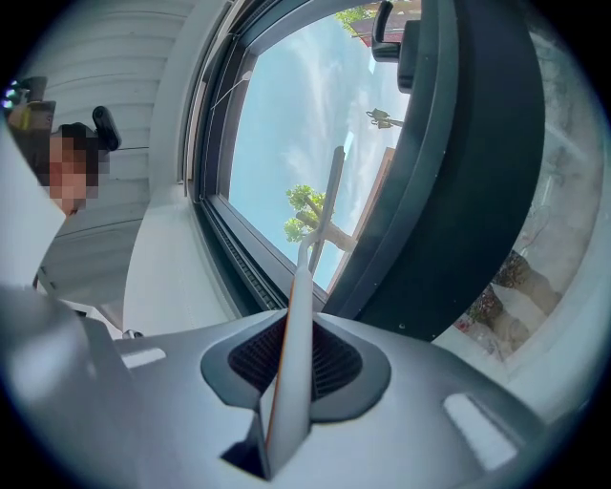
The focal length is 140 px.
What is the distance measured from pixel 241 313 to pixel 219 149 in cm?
67.9

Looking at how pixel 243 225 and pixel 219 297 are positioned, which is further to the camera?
pixel 243 225

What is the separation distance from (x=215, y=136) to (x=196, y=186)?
24.4cm

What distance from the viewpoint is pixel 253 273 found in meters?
0.294

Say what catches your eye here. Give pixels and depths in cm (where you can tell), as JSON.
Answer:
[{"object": "squeegee handle", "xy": [298, 325], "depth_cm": 8.6}, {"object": "blade", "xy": [331, 196]}]

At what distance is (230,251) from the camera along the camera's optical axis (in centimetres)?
33.6

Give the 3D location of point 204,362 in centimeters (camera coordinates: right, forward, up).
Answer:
(-3.7, 3.8, -4.6)

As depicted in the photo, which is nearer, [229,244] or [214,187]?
[229,244]

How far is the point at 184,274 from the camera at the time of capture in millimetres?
307

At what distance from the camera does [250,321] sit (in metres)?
0.078

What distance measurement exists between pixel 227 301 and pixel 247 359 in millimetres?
277

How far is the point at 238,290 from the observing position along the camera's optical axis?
11.54 inches

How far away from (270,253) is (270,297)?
0.414 ft

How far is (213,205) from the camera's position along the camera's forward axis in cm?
53.0

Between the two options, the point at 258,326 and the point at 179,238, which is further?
the point at 179,238

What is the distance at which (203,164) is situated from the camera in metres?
0.515

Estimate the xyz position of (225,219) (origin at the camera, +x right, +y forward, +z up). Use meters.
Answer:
(-0.260, 0.455, 0.076)

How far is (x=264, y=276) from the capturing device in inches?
11.54
